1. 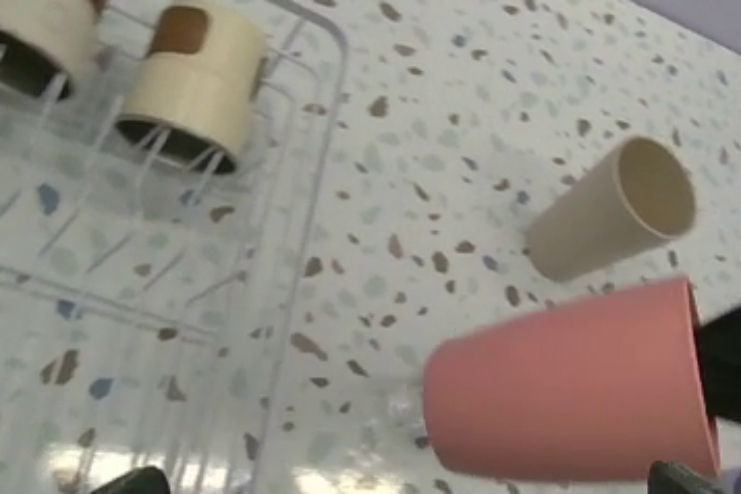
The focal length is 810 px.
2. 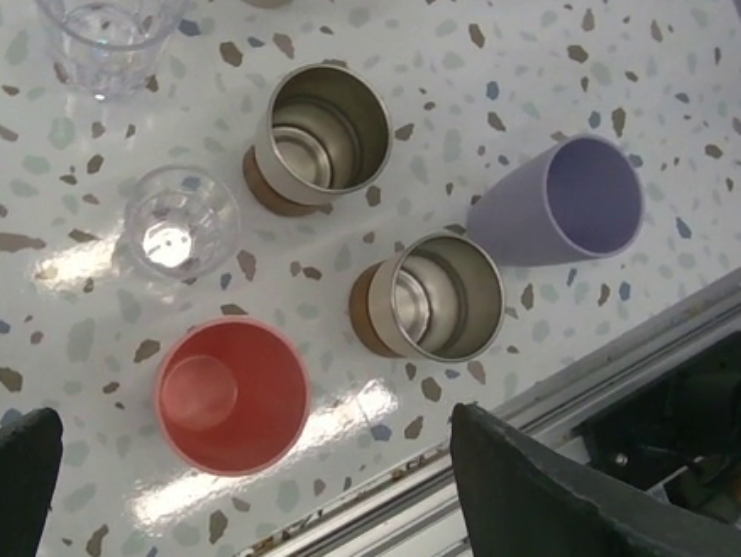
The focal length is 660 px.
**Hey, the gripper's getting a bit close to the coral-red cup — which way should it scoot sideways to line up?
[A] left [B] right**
A

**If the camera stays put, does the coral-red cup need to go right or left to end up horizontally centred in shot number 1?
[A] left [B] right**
A

